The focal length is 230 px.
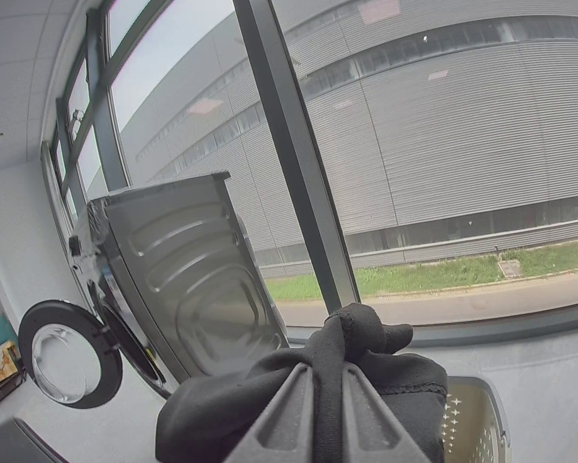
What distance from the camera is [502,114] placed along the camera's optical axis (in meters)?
0.44

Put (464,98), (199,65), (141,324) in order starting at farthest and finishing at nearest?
(199,65)
(464,98)
(141,324)

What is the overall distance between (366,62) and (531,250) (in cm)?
81.5

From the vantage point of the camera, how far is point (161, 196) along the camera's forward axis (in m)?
0.50

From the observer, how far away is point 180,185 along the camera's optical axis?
1.789ft

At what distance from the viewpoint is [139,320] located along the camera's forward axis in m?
0.41

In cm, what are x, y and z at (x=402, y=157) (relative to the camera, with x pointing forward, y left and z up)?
(62.9, -34.2, 23.4)

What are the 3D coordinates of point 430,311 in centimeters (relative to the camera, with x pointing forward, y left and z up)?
(73.7, -54.0, -30.8)

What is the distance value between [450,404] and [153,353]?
0.63 meters

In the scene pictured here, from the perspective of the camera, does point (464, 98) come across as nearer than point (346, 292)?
Yes

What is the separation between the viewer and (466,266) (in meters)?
0.62

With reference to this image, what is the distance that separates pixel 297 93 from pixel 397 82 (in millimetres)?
327

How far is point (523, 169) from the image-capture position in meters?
0.45

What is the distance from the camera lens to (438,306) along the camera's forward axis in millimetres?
715

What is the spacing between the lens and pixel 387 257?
2.507 feet

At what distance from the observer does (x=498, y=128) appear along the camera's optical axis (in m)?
0.46

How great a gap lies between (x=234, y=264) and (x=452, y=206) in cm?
68.9

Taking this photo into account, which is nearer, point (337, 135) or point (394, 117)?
point (394, 117)

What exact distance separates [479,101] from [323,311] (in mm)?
985

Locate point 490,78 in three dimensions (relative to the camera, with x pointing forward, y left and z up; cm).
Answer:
(41.9, -55.5, 45.3)

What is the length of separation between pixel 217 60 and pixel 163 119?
0.50 m

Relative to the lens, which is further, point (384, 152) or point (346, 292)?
point (346, 292)

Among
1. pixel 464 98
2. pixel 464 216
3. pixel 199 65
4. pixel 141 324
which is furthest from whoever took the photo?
pixel 199 65
